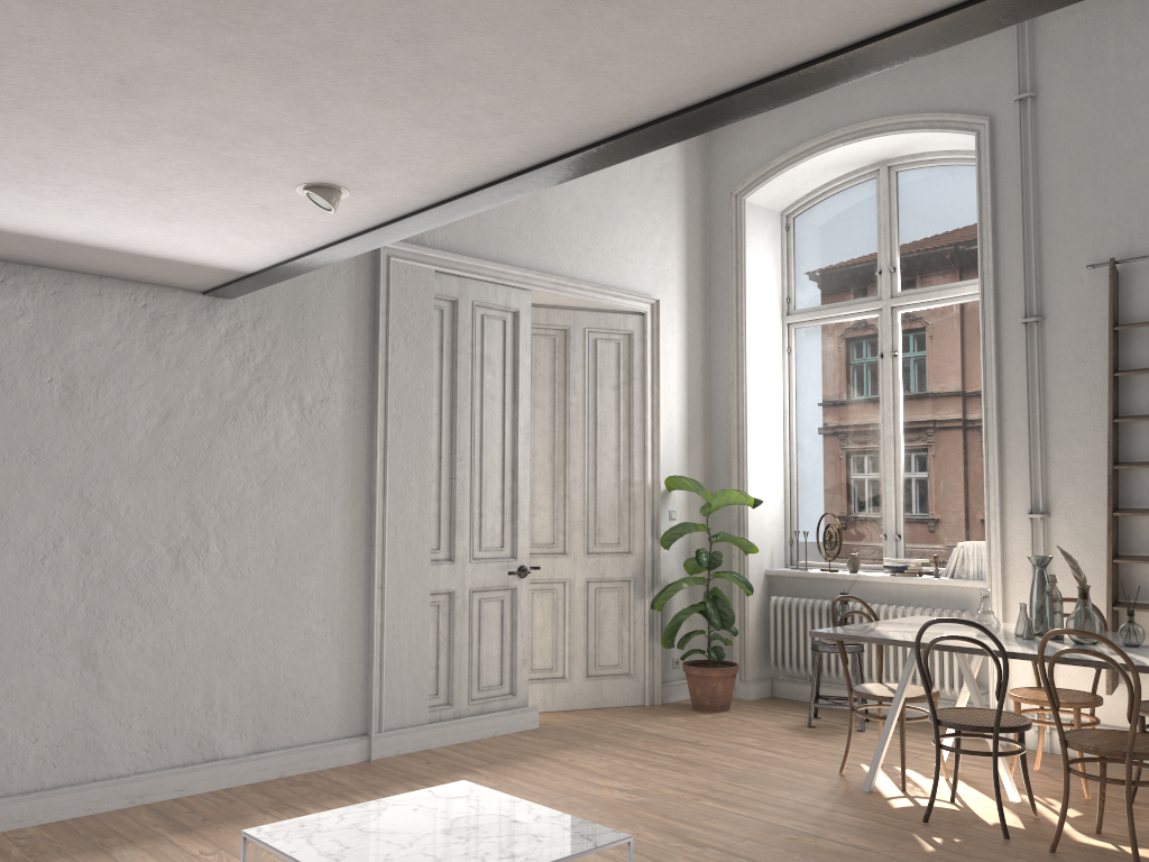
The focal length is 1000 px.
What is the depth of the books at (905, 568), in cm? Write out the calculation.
Edge pixels: (883, 568), (923, 567)
Real size ≈ 27.7 cm
Size in the image = √((923 - 883)² + (568 - 567)²) = 40 px
Depth = focal length · real size / size in the image = 1000 · 27.7 / 40 = 692.5 cm
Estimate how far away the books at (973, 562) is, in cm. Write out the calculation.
Edge pixels: (974, 540), (973, 580)
Real size ≈ 25.6 cm
Size in the image = √((974 - 973)² + (580 - 540)²) = 40 px
Depth = focal length · real size / size in the image = 1000 · 25.6 / 40 = 640.0 cm
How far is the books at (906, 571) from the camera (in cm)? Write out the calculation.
Edge pixels: (884, 571), (922, 571)
Real size ≈ 25.8 cm
Size in the image = 922 - 884 = 38 px
Depth = focal length · real size / size in the image = 1000 · 25.8 / 38 = 678.9 cm
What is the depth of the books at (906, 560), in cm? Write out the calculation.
Edge pixels: (883, 561), (929, 561)
Real size ≈ 32.0 cm
Size in the image = 929 - 883 = 46 px
Depth = focal length · real size / size in the image = 1000 · 32.0 / 46 = 695.7 cm
